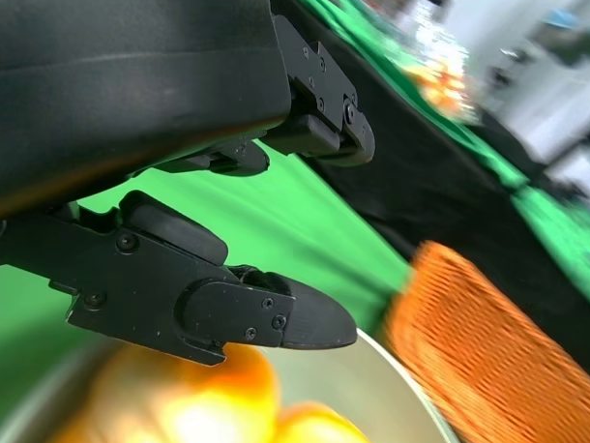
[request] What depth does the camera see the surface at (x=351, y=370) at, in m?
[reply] 0.178 m
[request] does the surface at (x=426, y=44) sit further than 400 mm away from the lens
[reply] Yes
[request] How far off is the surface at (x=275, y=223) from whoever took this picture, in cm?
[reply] 38.2 cm
